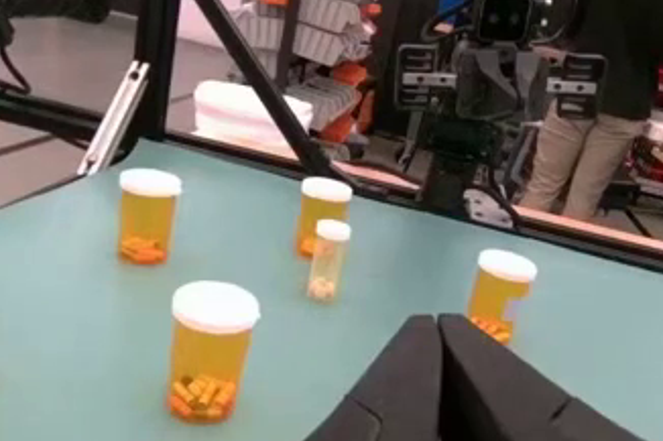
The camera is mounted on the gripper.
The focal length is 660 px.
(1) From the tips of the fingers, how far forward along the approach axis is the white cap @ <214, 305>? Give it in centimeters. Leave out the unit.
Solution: 21.3
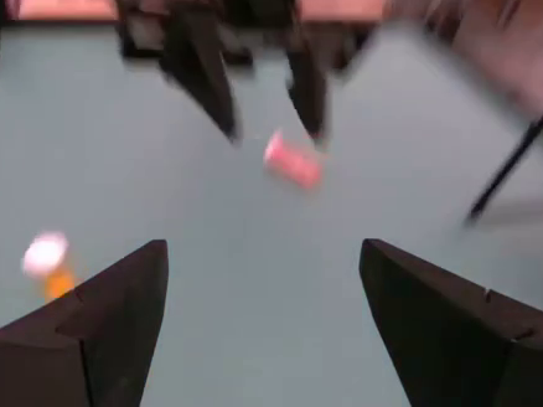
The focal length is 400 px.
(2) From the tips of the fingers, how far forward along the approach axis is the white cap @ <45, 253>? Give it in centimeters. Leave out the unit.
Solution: 14.9
